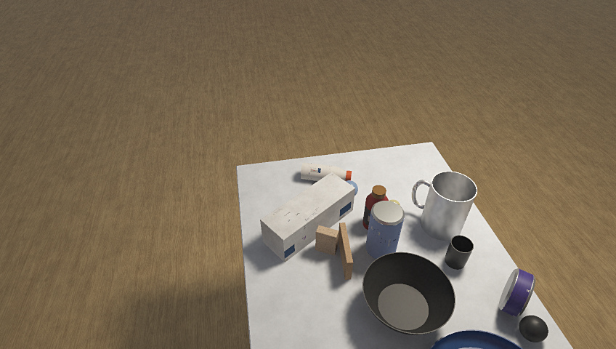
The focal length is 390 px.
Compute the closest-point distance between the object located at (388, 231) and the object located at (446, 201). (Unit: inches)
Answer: 3.3 inches
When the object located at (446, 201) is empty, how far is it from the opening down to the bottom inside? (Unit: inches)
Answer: 4.7 inches
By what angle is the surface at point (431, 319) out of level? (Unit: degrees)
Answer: 54°
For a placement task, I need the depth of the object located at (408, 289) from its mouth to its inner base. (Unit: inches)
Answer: 2.3 inches
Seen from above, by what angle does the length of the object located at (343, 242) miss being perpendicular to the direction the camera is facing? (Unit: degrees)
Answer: 85°
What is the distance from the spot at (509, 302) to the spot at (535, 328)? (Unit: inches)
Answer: 2.2 inches
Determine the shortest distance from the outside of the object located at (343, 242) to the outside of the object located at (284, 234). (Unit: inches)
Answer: 1.4 inches
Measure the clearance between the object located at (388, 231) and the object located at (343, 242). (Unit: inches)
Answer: 1.7 inches
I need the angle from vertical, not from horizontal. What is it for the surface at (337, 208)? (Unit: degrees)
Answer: 0°
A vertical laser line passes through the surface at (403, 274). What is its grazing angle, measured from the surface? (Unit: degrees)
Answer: 35°
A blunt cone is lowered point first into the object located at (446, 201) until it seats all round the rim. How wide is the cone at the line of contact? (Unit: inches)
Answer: 3.5 inches
